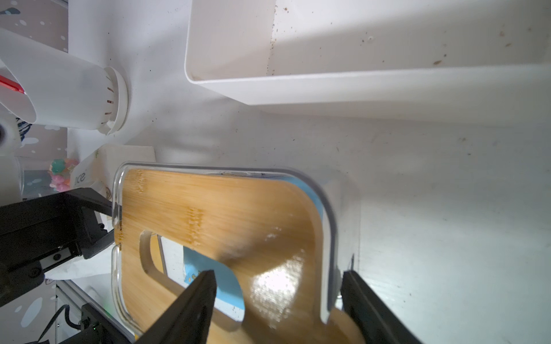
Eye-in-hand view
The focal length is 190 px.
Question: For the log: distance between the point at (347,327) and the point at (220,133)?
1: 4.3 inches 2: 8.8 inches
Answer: 2: 8.8 inches

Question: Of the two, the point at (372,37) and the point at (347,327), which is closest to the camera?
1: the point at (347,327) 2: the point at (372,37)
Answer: 1: the point at (347,327)

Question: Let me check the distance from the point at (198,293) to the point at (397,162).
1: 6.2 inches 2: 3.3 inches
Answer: 1: 6.2 inches

